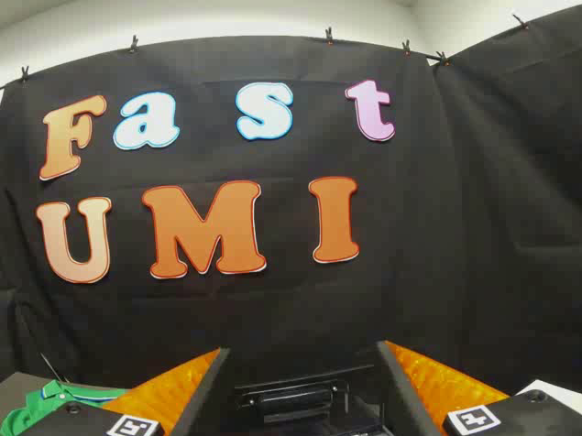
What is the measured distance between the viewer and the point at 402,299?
104.6cm

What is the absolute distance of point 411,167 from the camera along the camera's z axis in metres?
1.101

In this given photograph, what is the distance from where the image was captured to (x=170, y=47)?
998mm

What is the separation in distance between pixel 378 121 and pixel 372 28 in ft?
3.144

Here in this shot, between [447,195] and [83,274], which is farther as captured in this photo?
[447,195]

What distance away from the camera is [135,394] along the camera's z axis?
0.288ft

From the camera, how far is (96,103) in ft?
2.998

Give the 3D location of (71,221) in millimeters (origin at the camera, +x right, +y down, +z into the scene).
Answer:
(-777, 1, 860)

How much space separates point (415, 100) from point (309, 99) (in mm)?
496

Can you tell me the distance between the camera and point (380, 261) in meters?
1.040

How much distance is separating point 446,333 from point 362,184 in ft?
2.600

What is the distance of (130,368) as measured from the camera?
2.948ft

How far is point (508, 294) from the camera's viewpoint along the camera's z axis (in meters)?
0.907

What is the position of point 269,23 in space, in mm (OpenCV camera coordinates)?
(-121, -1141, 1217)

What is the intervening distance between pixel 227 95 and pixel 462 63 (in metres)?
1.150

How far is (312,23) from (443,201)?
1.240 m

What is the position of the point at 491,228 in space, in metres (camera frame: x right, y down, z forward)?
(0.803, 0.038, 1.012)

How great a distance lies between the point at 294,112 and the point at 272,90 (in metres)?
0.135

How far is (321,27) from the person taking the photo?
127.4 cm

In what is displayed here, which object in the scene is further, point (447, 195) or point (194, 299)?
point (447, 195)
